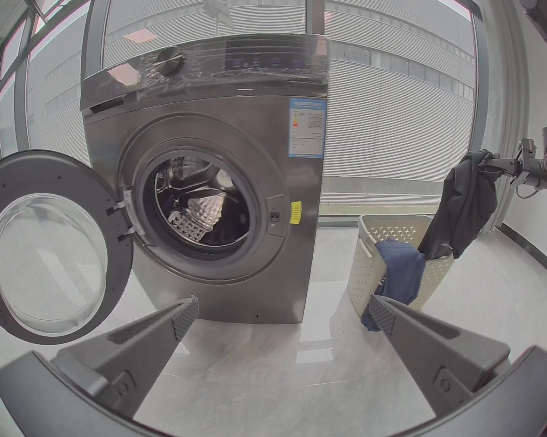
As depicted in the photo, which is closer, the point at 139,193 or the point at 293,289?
the point at 139,193

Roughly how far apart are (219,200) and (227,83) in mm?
497

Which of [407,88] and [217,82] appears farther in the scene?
[407,88]

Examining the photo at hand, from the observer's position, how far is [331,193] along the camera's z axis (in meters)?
1.217

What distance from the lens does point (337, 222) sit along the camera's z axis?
1218 millimetres

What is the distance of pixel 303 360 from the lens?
505 millimetres

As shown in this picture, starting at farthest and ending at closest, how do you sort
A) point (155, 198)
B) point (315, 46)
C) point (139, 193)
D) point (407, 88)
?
point (407, 88), point (155, 198), point (139, 193), point (315, 46)

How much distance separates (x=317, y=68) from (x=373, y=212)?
49.78 inches

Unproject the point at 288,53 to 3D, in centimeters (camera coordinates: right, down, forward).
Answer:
(2.4, -28.1, 23.8)

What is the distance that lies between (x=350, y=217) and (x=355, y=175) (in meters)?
0.305

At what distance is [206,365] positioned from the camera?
0.483 metres

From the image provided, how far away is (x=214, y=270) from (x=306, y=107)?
1.519ft

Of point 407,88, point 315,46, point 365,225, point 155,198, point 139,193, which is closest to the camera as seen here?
point 315,46

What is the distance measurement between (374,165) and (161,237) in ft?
4.152

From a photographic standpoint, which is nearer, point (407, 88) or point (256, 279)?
point (256, 279)

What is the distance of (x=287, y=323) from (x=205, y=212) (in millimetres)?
537

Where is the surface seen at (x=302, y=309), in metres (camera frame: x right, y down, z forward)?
(0.094, 0.304, 0.566)

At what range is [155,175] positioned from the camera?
1.342 ft

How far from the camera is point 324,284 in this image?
2.615 ft

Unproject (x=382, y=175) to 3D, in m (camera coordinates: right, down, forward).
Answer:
(0.775, -0.301, 1.146)

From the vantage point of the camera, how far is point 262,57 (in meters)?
0.242

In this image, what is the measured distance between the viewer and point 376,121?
966mm

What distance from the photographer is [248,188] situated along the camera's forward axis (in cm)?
37.2
